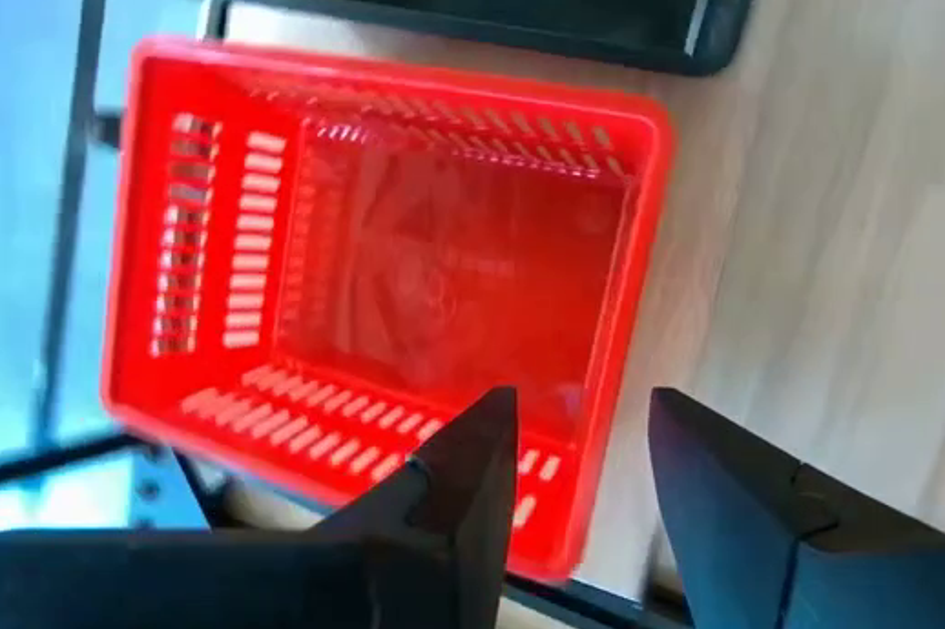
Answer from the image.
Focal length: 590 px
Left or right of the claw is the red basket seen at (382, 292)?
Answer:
Left
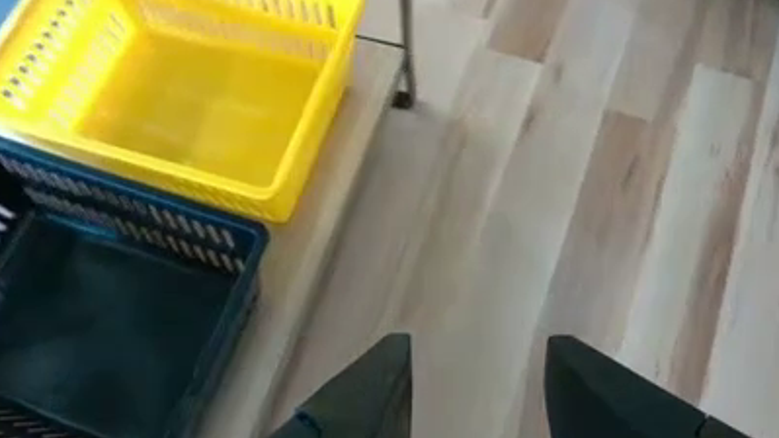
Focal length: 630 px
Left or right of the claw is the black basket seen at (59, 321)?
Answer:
Left
